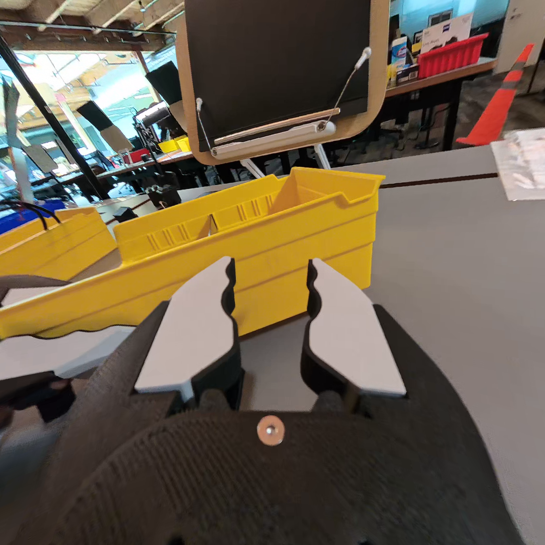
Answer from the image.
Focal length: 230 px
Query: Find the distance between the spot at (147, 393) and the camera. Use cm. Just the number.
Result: 6.1
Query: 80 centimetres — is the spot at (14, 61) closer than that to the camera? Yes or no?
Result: No
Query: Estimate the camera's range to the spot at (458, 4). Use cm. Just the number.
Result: 468.3
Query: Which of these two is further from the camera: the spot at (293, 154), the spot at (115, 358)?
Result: spot at (293, 154)
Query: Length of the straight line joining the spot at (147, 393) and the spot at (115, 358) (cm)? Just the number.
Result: 1.8
